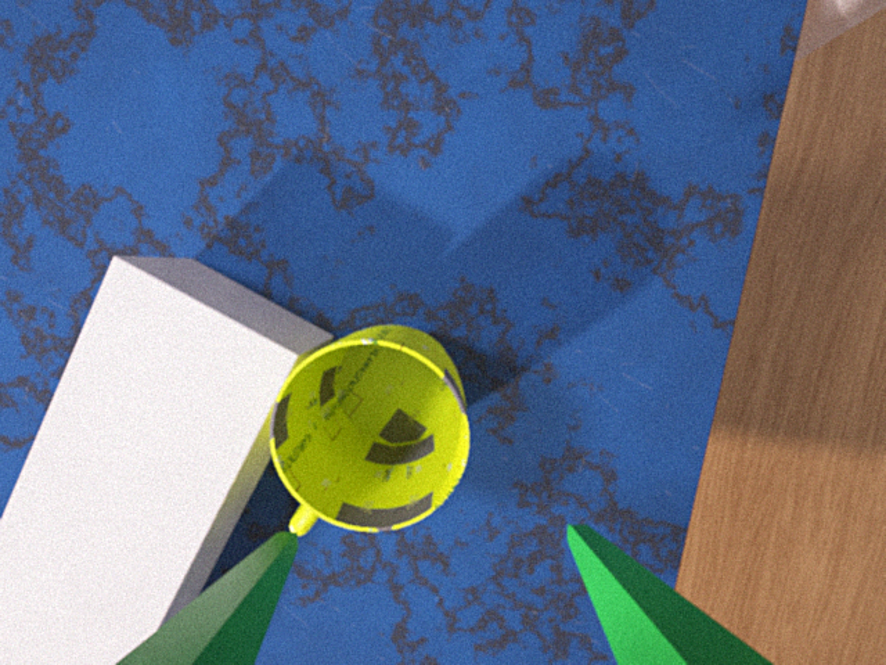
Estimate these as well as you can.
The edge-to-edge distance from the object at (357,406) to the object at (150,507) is 0.7cm.
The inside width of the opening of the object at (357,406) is 8.7cm.
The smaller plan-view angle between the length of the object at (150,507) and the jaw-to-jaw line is 60 deg.
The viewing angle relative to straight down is 8 deg.
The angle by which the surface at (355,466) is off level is 87 deg.
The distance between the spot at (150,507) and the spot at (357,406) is 12.4cm.
